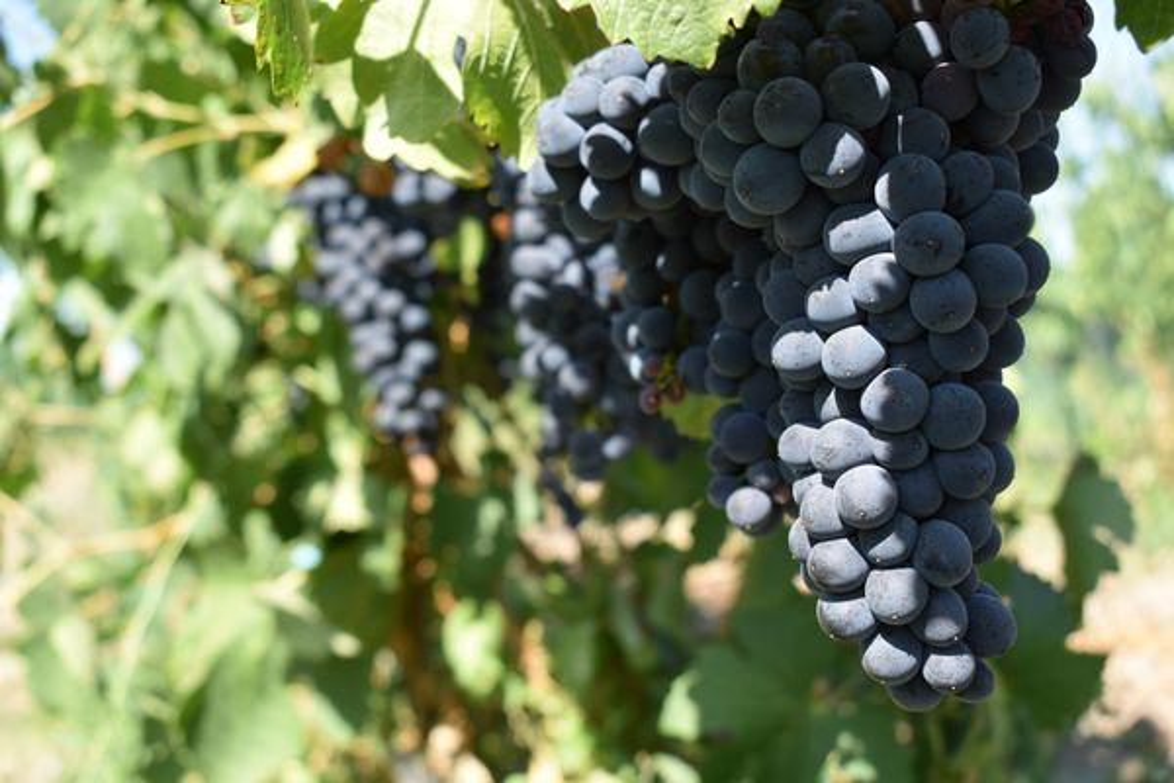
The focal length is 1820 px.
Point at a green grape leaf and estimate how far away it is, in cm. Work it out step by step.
Position in the image: (1043, 650)
Edge pixels: (1006, 560), (1069, 725)
Size in pixels = sqrt((1069 - 1006)**2 + (725 - 560)**2) = 177 px
Actual size ~ 6.8 cm
Depth = focal length * actual size / size in pixels = 1820 * 6.8 / 177 = 69.9 cm
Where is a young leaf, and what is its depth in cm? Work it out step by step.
Position in the image: (1090, 525)
Edge pixels: (1083, 599), (1094, 460)
Size in pixels = sqrt((1094 - 1083)**2 + (599 - 460)**2) = 139 px
Actual size ~ 5.7 cm
Depth = focal length * actual size / size in pixels = 1820 * 5.7 / 139 = 74.6 cm
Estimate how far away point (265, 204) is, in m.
0.819
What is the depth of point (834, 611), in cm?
44.6
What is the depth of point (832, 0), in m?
0.467
